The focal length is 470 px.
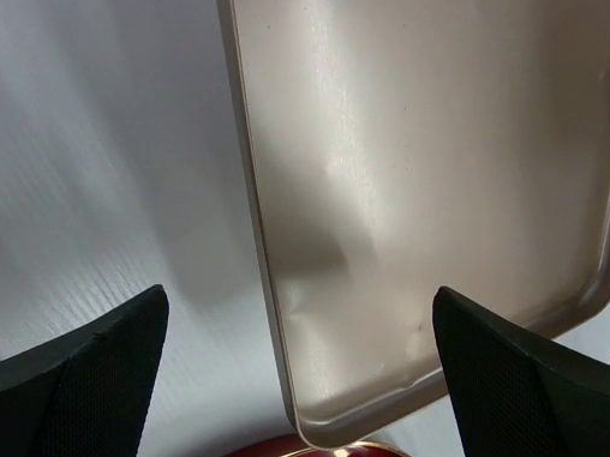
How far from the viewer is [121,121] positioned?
18.3cm

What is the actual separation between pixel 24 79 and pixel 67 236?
57mm

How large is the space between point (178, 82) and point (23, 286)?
0.098 metres

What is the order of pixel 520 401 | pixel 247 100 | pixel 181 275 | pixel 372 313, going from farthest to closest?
pixel 181 275, pixel 372 313, pixel 247 100, pixel 520 401

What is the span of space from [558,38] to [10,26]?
201 millimetres

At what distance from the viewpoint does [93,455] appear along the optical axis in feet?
0.307

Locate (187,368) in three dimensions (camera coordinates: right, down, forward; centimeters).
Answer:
(-5.5, 6.6, 21.9)

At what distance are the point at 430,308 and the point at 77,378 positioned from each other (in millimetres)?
147

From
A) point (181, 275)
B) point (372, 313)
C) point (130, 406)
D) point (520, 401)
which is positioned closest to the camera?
point (520, 401)

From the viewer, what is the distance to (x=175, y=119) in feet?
0.639

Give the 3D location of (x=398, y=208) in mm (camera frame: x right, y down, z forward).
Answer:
(35, -8, 176)

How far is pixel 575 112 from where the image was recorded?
201 mm

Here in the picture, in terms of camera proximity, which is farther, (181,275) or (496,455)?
(181,275)

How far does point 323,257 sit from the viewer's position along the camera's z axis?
167 millimetres

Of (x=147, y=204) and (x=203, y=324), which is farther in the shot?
(x=203, y=324)

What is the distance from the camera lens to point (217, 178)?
211 millimetres

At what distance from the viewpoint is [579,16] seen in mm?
186

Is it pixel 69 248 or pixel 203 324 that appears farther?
pixel 203 324

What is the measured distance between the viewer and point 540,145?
0.200 metres

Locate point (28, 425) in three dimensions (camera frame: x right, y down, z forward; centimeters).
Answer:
(-4.3, 3.1, 7.2)

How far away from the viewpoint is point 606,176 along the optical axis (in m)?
0.222

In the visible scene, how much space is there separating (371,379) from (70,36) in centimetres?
17.3

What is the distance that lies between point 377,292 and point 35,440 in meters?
0.130
